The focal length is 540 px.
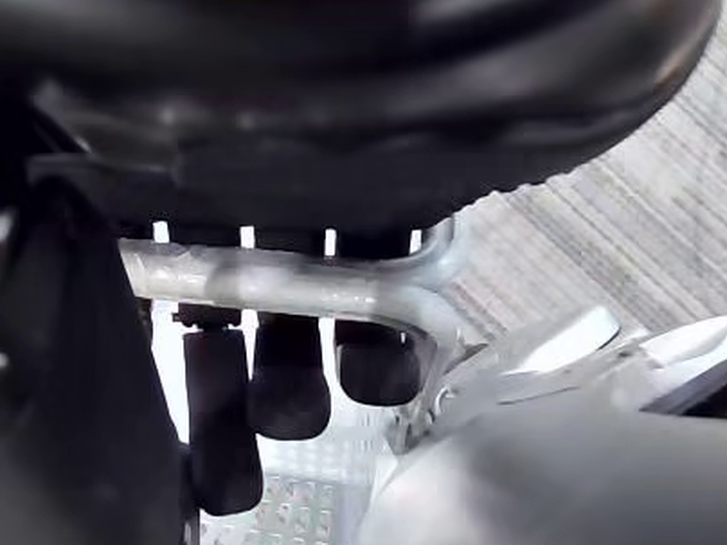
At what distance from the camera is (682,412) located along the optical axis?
0.156m

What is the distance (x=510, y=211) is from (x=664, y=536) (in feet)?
2.156

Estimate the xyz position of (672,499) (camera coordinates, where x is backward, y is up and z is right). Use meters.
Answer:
(-0.085, -0.034, 0.046)

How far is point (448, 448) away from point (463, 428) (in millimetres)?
14

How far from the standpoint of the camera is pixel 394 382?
110 millimetres

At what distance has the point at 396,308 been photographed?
9.1 centimetres

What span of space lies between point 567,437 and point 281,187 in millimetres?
73

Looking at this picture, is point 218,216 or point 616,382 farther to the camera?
point 616,382

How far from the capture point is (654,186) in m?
0.723

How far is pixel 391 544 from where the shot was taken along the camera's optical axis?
0.338ft

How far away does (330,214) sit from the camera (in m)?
0.072

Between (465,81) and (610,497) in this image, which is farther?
(610,497)

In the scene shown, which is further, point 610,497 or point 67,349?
point 610,497

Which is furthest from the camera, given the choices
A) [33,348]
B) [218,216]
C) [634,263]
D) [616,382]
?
[634,263]

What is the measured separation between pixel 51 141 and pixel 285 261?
1.75 inches

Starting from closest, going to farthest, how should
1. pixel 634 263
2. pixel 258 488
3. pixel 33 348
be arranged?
pixel 33 348
pixel 258 488
pixel 634 263

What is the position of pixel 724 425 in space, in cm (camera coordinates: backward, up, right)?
(-9.9, -2.7, 6.2)

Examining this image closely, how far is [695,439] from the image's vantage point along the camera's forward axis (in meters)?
0.095

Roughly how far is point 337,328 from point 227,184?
0.055m

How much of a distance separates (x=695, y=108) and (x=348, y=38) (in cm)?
86.3

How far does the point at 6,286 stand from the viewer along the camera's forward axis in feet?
0.144

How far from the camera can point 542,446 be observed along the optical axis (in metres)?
0.103

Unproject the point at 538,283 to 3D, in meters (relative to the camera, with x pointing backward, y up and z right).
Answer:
(-0.686, -0.014, 0.210)
